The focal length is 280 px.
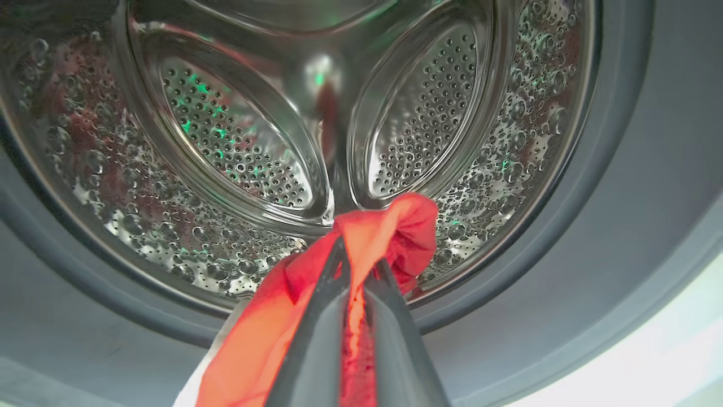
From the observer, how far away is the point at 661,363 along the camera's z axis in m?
0.132

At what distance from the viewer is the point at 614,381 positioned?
14.4cm

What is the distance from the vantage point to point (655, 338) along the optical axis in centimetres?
13.0

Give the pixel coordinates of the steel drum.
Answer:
(237, 147)

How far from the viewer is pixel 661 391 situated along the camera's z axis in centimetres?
13.4

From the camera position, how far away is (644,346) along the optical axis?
0.134 meters

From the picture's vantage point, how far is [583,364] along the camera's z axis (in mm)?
147

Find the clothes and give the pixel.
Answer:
(395, 226)
